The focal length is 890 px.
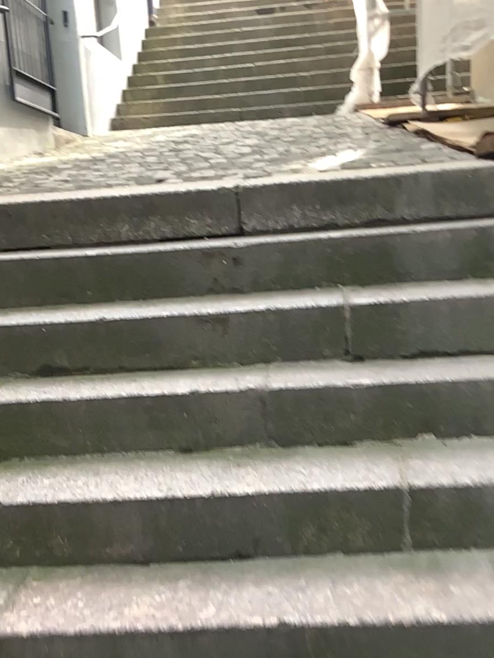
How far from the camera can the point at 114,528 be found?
199 centimetres

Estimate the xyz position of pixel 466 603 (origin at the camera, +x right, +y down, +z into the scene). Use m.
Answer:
(0.42, 0.53, 1.69)

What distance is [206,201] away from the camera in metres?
3.04

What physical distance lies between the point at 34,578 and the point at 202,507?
40 centimetres

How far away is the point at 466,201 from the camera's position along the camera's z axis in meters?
2.96

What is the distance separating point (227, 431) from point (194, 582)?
477mm

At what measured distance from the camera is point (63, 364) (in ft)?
8.39

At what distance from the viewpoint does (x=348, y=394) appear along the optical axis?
2.24 meters

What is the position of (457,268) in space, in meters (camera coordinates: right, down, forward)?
(0.65, -0.19, 2.72)

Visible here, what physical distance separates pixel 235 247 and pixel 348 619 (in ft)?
5.04

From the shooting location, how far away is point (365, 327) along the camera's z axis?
8.22 feet

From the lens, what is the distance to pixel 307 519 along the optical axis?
195 centimetres

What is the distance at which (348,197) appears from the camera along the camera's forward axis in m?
2.98

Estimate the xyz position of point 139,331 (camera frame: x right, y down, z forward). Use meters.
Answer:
(-0.31, 0.01, 2.62)

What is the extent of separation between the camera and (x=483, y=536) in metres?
1.91
